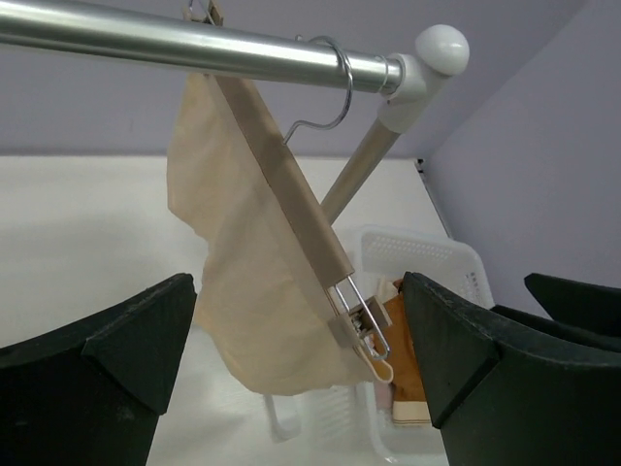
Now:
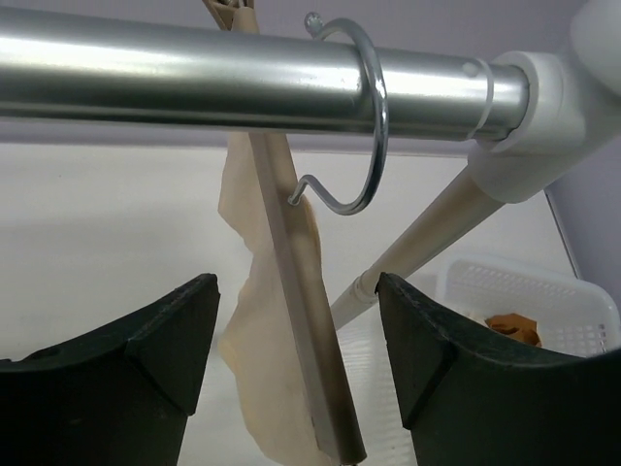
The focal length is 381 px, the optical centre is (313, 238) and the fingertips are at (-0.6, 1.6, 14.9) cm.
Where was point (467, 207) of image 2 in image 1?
[374, 146]
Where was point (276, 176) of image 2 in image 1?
[265, 128]
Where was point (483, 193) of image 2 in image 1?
[386, 129]
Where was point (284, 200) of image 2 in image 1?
[279, 145]
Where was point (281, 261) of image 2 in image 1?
[276, 184]
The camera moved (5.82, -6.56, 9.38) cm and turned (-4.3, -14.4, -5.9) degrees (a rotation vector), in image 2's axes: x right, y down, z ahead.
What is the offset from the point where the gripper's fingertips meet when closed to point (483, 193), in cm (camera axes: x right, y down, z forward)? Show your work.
Match in image 1: (386, 129)
Lens distortion: small
With the camera's turn undone = (386, 129) rotated by (4.3, 14.4, 5.9) degrees = (510, 100)
Disparity in y = 100 − 193 = -93 px
Pixels from centre = 100 − 238 = -138 px
Depth = (focal length × move down − pixels from centre × move ahead) / disparity = (381 × (-6.56) − (-138) × 9.38) / (-93) = (-2499.36 − (-1294.44)) / (-93) = -1204.92 / (-93) = 13.0 cm
Right of the camera = (x − centre x) × depth / focal length = (483 − 313) × 13.0 / 381 = 5.8 cm
Down from the camera = (y − centre y) × depth / focal length = (193 − 238) × 13.0 / 381 = -1.5 cm
Offset = (right, down, depth) − fingertips = (5.8, -1.5, 13.0) − (-0.6, 1.6, 14.9) = (6.4, -3.1, -1.9) cm
If I closed now, would that point be between the fingertips? no
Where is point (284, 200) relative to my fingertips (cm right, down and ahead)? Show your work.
Match in image 1: (279, 145)
Lens distortion: small
With the camera's turn undone = (279, 145) rotated by (4.3, 14.4, 5.9) degrees = (387, 115)
Disparity in x = 387 − 284 = 103 px
Pixels from centre = 387 − 313 = 74 px
Depth = (focal length × move right − pixels from centre × move ahead) / disparity = (381 × 5.82 − 74 × 9.38) / 103 = (2217.42 − 694.12) / 103 = 1523.3 / 103 = 14.8 cm
Right of the camera = (x − centre x) × depth / focal length = (284 − 313) × 14.8 / 381 = -1.1 cm
Down from the camera = (y − centre y) × depth / focal length = (200 − 238) × 14.8 / 381 = -1.5 cm
Offset = (right, down, depth) − fingertips = (-1.1, -1.5, 14.8) − (-0.6, 1.6, 14.9) = (-0.5, -3.1, -0.1) cm
If I closed now, would that point be between the fingertips? no
